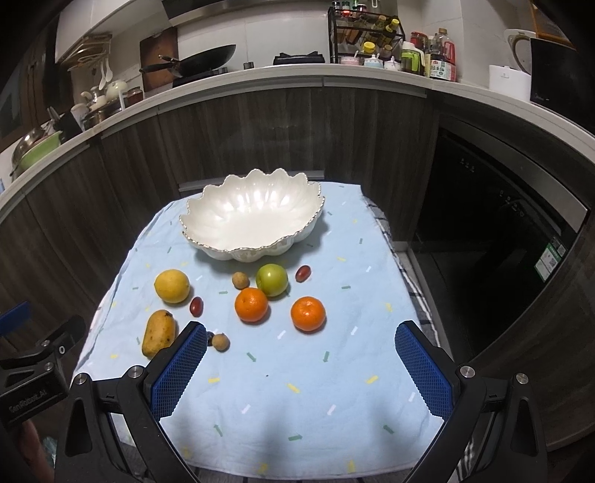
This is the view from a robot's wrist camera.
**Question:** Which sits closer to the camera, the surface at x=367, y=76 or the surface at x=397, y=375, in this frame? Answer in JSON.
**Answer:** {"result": "surface at x=397, y=375"}

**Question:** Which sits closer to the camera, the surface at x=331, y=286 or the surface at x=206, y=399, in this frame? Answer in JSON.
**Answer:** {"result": "surface at x=206, y=399"}

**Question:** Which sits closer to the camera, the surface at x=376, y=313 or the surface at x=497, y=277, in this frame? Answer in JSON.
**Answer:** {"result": "surface at x=376, y=313"}

